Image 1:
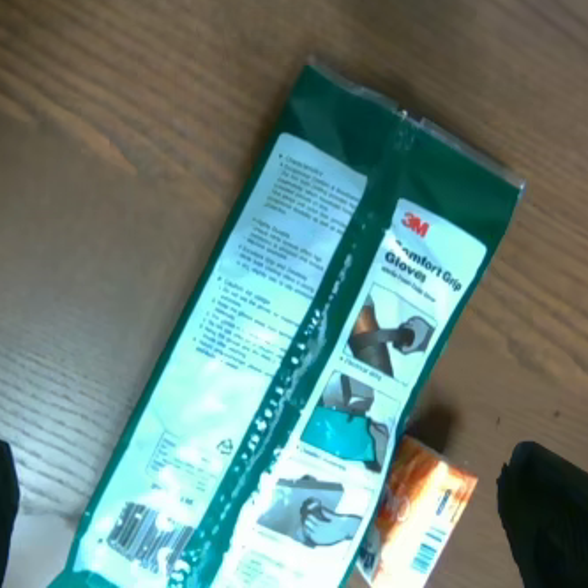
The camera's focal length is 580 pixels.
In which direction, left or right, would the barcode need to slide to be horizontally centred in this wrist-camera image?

right

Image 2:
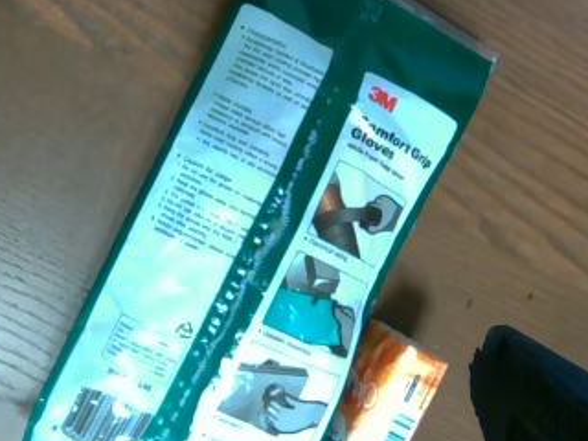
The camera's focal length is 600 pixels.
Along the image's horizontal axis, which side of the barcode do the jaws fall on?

right

